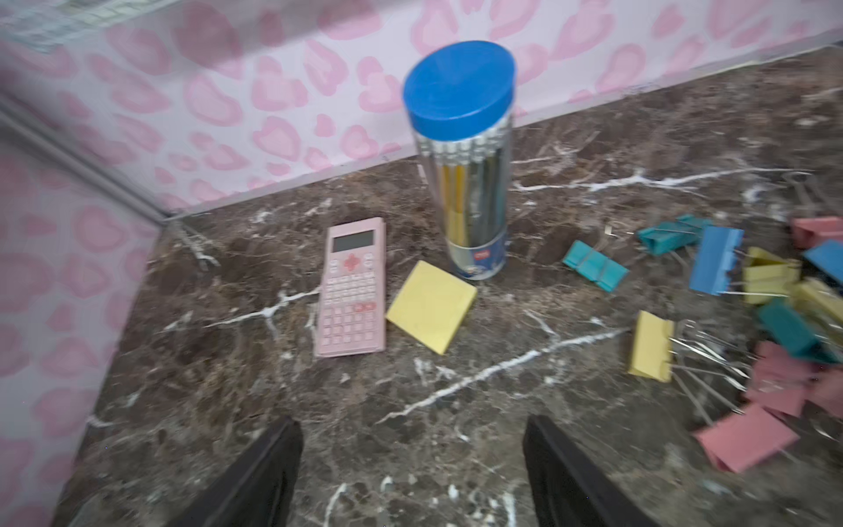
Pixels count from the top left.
### What is the longest measurement of the yellow clip? Measure in millimeters. Just the number.
52

### Determine the length of the upright pencil tube. Measure in millimeters. Just the number.
168

### What's the grasp width for the upright pencil tube? Measure in millimeters. Just the number.
63

### Camera-wise, the yellow clip or the upright pencil tube, which is closer?
upright pencil tube

